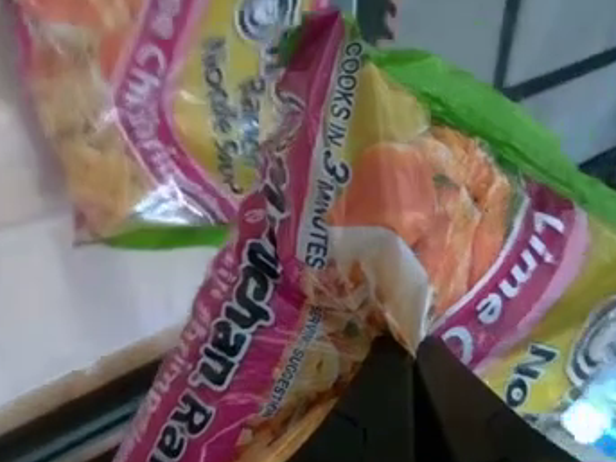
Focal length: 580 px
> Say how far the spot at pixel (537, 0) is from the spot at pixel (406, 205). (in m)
~1.893 m
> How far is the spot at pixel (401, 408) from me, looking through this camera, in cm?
7.3 cm.
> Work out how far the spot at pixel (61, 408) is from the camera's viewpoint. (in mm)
About 318 mm from the camera.
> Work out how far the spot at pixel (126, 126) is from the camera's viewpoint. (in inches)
Looks like 7.8 in.
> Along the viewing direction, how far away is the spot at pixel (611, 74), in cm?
Around 223.4 cm.
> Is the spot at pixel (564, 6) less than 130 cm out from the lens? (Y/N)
N
